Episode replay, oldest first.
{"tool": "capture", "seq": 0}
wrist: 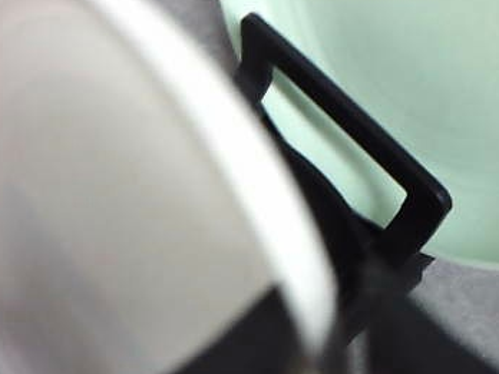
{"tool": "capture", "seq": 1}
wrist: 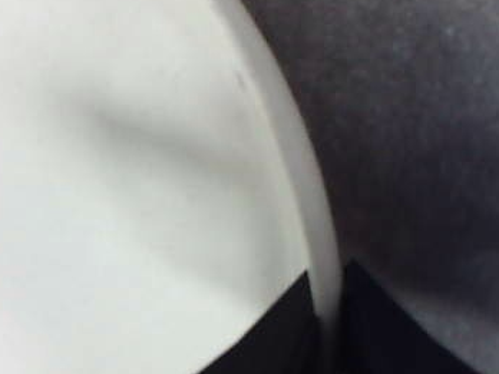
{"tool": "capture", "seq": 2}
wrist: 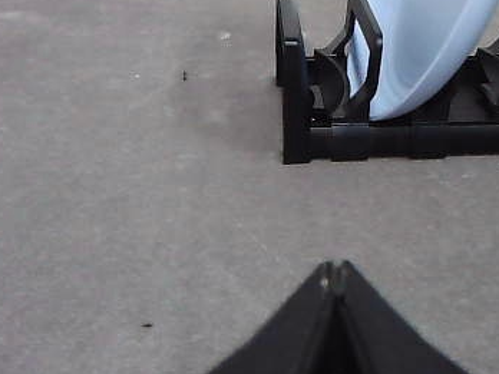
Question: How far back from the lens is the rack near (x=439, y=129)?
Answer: It's roughly 0.383 metres from the lens.

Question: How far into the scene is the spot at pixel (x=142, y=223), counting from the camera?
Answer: That's 0.347 metres.

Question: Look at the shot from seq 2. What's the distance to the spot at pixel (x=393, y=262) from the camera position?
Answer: 0.316 metres or so.

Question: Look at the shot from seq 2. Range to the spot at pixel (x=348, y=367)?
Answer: About 0.107 metres from the camera.

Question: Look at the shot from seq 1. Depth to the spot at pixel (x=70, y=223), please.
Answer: I'd say 0.192 metres.

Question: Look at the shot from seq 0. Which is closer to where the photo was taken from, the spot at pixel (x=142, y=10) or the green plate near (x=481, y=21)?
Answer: It looks like the spot at pixel (x=142, y=10) is nearer.

